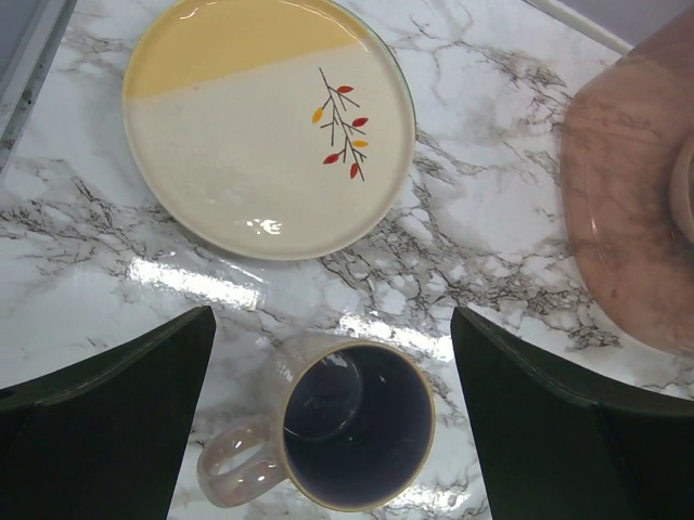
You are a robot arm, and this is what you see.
how far from the plate seen at column 268, row 113 are the gripper tips right now
Report lengths in millimetres. Roughly is fine. Use a full sentence.
The gap between the jaw tips and the plate seen at column 268, row 113 is about 212 millimetres.

